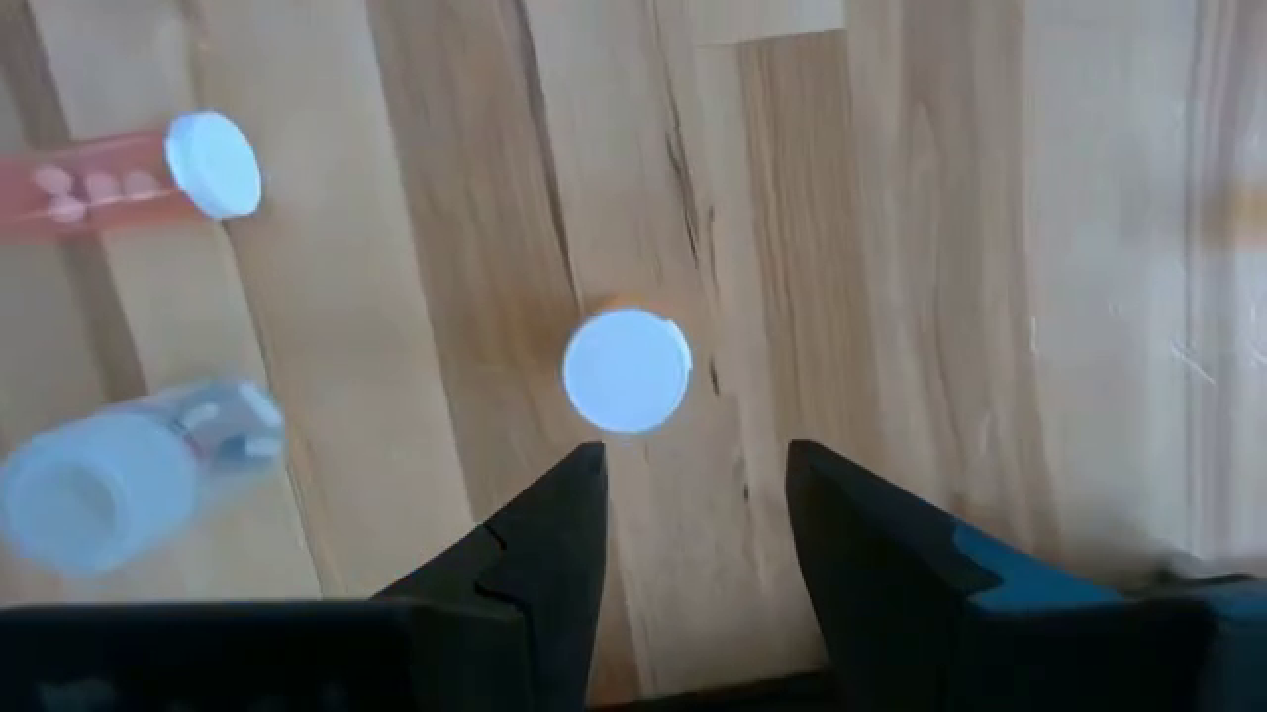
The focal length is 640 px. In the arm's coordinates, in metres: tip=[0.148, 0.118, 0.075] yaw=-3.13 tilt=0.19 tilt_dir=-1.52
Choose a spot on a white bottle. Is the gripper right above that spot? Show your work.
White bottle: at (107, 483)
Spot straight below the gripper: (682, 367)
Gap right in the picture ≈ -0.123 m
Gap up in the picture ≈ -0.012 m
Picture right, in the arm's axes = (cos(yaw), sin(yaw)) = (cos(-3.13), sin(-3.13)) = (-1.000, -0.012)
Picture up, in the arm's axes = (-sin(yaw), cos(yaw)) = (0.012, -1.000)
Move = gap right * picture right + gap up * picture up = -0.123 * (-1.000, -0.012) + (-0.012) * (0.012, -1.000) = (0.123, 0.013) m
New position = tip + move = (0.148, 0.118) + (0.123, 0.013) = (0.271, 0.131) m
Length of the move = sqrt(0.123^2 + 0.013^2) = 0.124 m
Lined up (within 0.02 m)? 0.124 >= 0.02, so no
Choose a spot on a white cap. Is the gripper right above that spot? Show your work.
White cap: at (626, 358)
Spot straight below the gripper: (682, 367)
Gap right in the picture ≈ -0.015 m
Gap up in the picture ≈ 0.014 m
Picture right, in the arm's axes = (cos(yaw), sin(yaw)) = (cos(-3.13), sin(-3.13)) = (-1.000, -0.012)
Picture up, in the arm's axes = (-sin(yaw), cos(yaw)) = (0.012, -1.000)
Move = gap right * picture right + gap up * picture up = -0.015 * (-1.000, -0.012) + 0.014 * (0.012, -1.000) = (0.015, -0.014) m
New position = tip + move = (0.148, 0.118) + (0.015, -0.014) = (0.163, 0.104) m
Length of the move = sqrt(0.015^2 + (-0.014)^2) = 0.021 m
Lined up (within 0.02 m)? 0.021 >= 0.02, so no
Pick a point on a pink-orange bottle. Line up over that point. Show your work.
Pink-orange bottle: at (204, 177)
Spot straight below the gripper: (682, 367)
Gap right in the picture ≈ -0.121 m
Gap up in the picture ≈ 0.054 m
Picture right, in the arm's axes = (cos(yaw), sin(yaw)) = (cos(-3.13), sin(-3.13)) = (-1.000, -0.012)
Picture up, in the arm's axes = (-sin(yaw), cos(yaw)) = (0.012, -1.000)
Move = gap right * picture right + gap up * picture up = -0.121 * (-1.000, -0.012) + 0.054 * (0.012, -1.000) = (0.122, -0.053) m
New position = tip + move = (0.148, 0.118) + (0.122, -0.053) = (0.270, 0.065) m
Length of the move = sqrt(0.122^2 + (-0.053)^2) = 0.133 m
Lined up before moving (within 0.02 m)? 0.133 >= 0.02, so no
